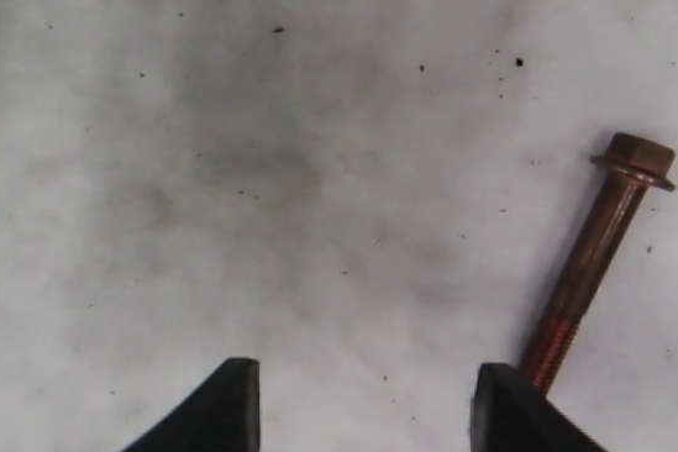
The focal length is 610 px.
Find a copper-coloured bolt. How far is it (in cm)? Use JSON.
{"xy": [597, 256], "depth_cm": 15.3}
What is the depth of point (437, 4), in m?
0.154
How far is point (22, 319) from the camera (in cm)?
17.7
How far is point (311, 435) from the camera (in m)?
0.174
